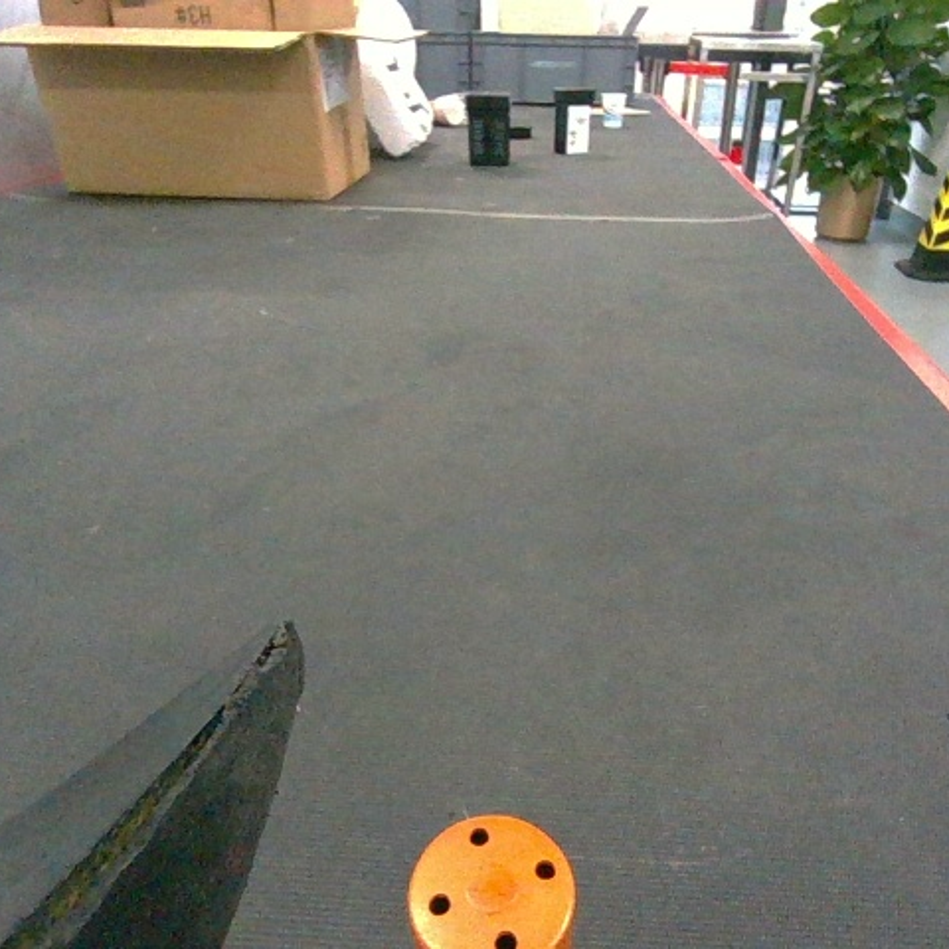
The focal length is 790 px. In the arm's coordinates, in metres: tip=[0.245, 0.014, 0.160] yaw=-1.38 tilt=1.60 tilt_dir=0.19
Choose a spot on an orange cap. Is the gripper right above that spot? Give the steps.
Orange cap: pixel (493, 882)
Spot straight below the gripper: below the picture
Offset right in the picture ≈ -0.016 m
Offset up in the picture ≈ 0.062 m
Picture right, in the arm's axes = (cos(yaw), sin(yaw)) = (cos(-1.38), sin(-1.38)) = (0.190, -0.982)
Picture up, in the arm's axes = (-sin(yaw), cos(yaw)) = (0.982, 0.190)
Move = offset right × picture right + offset up × picture up = -0.016 × (0.190, -0.982) + 0.062 × (0.982, 0.190) = (0.058, 0.027) m
Goal = tip + move = (0.245, 0.014) + (0.058, 0.027) = (0.303, 0.041) m
Distance to move = √(0.058² + 0.027²) = 0.064 m
Lined up (within 0.02 m)? 0.064 ≥ 0.02, so no
